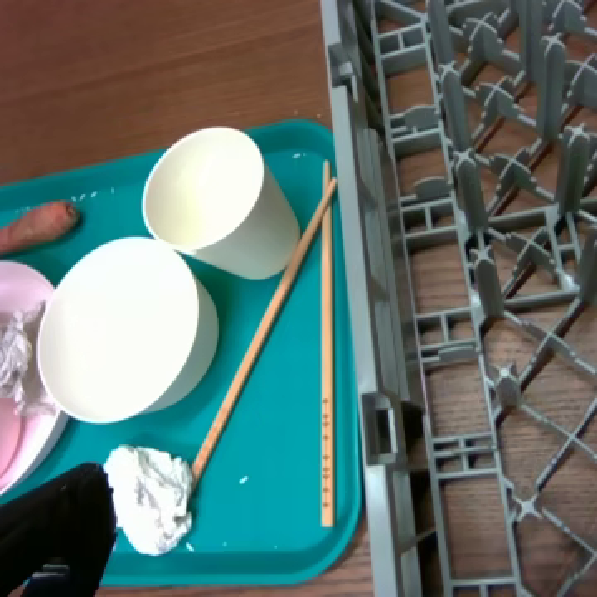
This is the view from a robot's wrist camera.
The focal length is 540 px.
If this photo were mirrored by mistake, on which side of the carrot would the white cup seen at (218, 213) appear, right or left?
left
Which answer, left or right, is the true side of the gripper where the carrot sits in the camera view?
left
